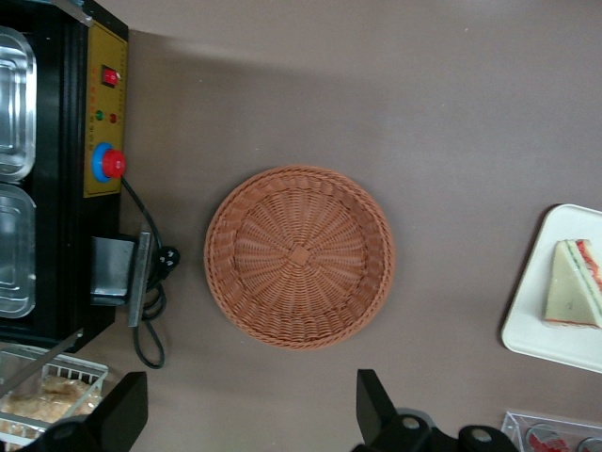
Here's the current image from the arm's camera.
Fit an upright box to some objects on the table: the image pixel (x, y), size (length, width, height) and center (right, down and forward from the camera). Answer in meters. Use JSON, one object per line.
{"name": "round wicker basket", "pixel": [297, 257], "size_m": [0.281, 0.279, 0.055], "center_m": [-0.003, 0.050, 0.583]}

